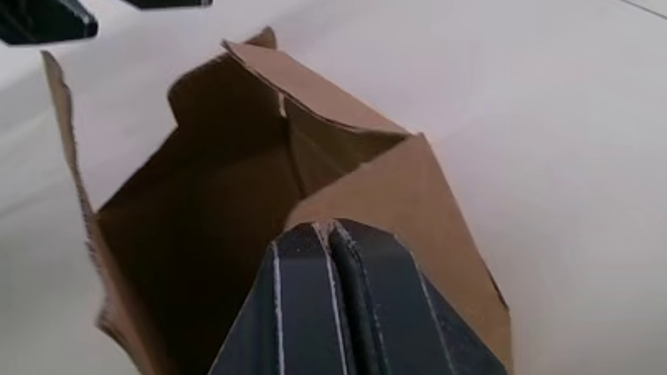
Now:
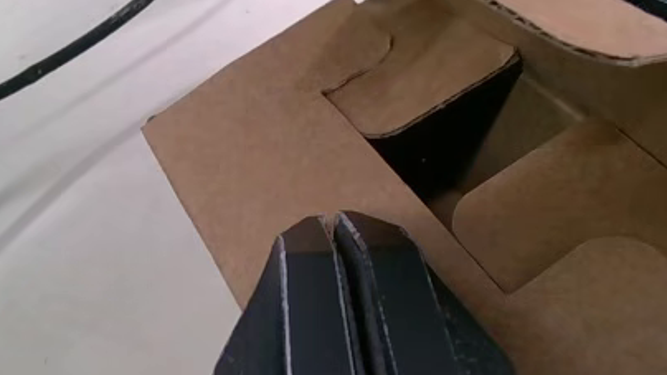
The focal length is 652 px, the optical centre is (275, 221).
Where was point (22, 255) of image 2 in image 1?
[37, 339]
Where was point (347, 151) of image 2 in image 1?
hidden
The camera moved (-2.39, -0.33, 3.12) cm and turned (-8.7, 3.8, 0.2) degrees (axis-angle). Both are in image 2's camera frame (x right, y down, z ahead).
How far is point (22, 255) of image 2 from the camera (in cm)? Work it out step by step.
Match in image 1: (37, 339)
Lens distortion: small
With the camera's turn undone = (37, 339) rotated by (8.7, -3.8, -0.2) degrees = (-9, 241)
Disparity in x = -9 - 22 = -31 px
Pixels from centre = -9 - 275 = -284 px
Depth = (focal length * move right - pixels from centre * move ahead) / disparity = (652 * (-2.39) - (-284) * 3.12) / (-31) = (-1558.28 - (-886.08)) / (-31) = -672.2 / (-31) = 21.7 cm
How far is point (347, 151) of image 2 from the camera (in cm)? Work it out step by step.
Match in image 1: hidden, so can't triangulate
Depth ~ 12.1 cm
